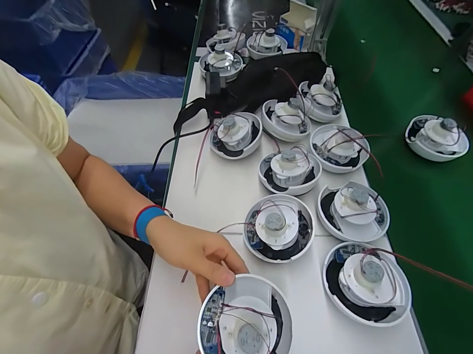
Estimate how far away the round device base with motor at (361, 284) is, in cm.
31.3
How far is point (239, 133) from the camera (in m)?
0.425
